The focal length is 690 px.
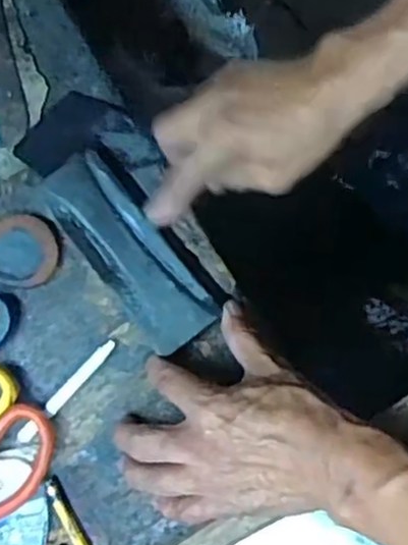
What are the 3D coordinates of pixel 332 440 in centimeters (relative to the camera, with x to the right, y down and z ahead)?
(7.1, 9.1, 38.3)

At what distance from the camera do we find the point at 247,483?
1.335 ft

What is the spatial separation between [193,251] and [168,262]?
0.077 feet

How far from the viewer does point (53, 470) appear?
0.48m

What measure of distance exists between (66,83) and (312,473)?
0.34m

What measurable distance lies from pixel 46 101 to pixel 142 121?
0.18 metres

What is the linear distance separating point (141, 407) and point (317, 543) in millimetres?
142

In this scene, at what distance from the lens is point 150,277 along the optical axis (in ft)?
1.57

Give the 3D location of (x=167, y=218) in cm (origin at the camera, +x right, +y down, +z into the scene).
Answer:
(-2.4, -3.8, 47.3)

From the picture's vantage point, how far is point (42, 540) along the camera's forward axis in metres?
0.48

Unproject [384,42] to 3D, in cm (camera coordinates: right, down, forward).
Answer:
(10.4, -13.4, 38.1)

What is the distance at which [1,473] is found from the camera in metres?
0.49

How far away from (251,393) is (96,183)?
18.6cm

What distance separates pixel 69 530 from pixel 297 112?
30.6 cm

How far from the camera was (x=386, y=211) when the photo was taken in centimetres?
133.3

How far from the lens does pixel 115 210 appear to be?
48.6 cm

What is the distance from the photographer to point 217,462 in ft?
1.34

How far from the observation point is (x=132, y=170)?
50.6 centimetres
